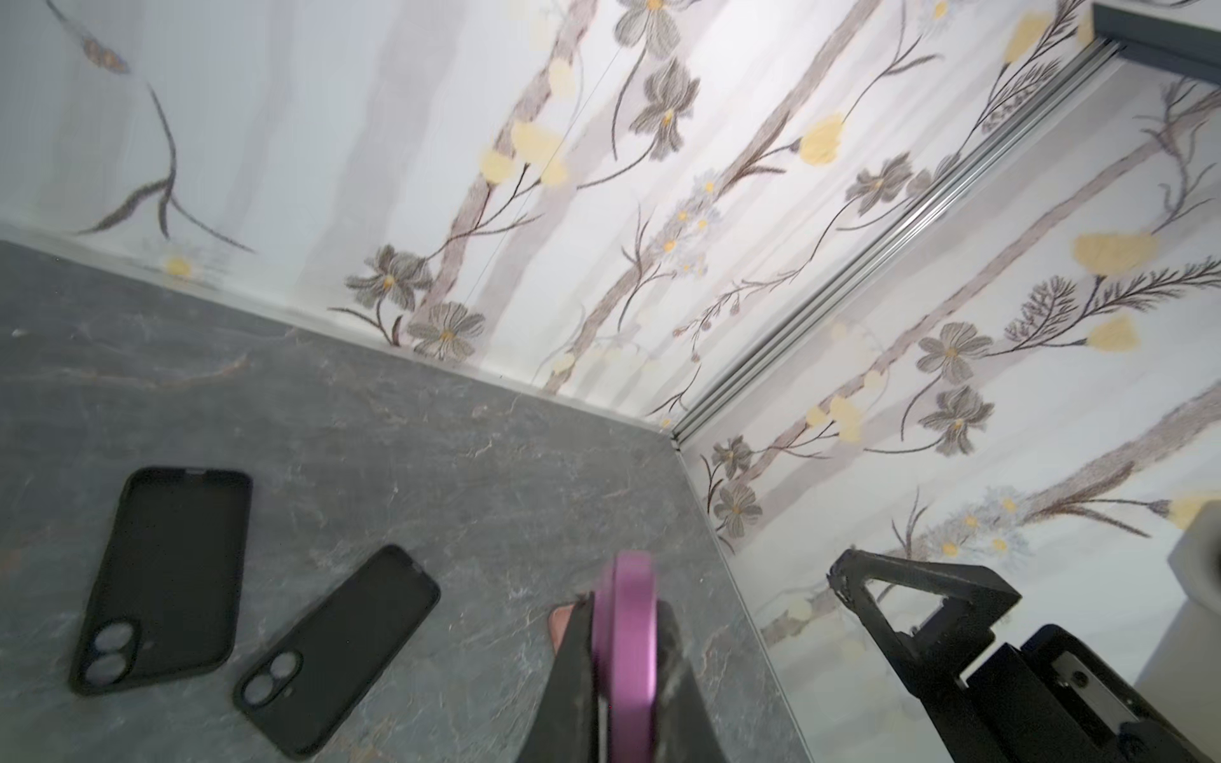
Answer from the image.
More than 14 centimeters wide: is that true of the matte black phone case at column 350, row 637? No.
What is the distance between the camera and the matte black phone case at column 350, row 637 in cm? ~35.8 centimeters.
